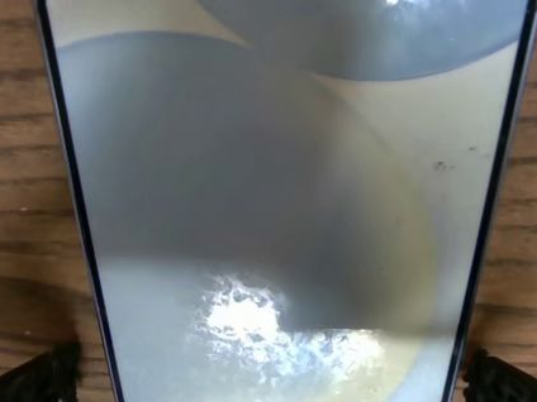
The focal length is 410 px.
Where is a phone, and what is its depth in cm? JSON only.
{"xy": [288, 127], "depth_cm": 7.1}
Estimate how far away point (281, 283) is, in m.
0.083
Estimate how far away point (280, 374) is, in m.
0.092
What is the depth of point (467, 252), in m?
0.081
